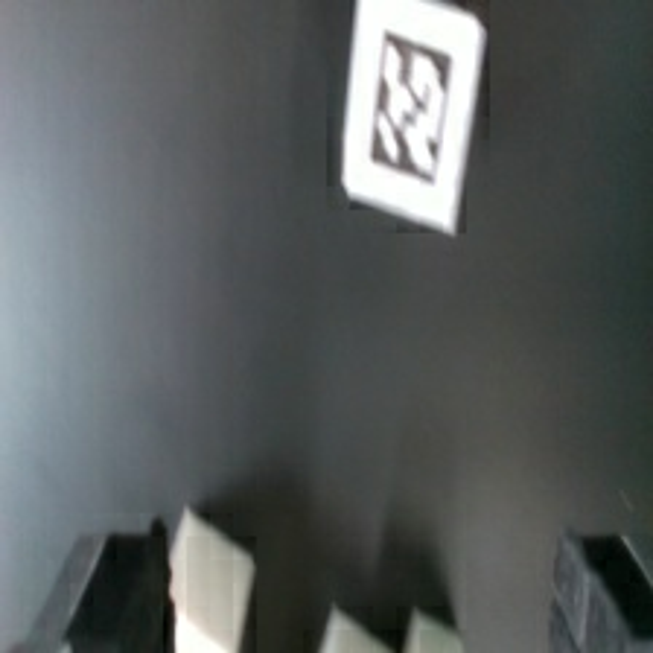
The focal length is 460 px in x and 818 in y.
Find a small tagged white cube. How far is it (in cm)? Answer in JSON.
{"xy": [415, 65], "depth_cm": 12.2}
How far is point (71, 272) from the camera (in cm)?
17.0
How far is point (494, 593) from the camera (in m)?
0.197
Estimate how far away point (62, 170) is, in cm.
16.2
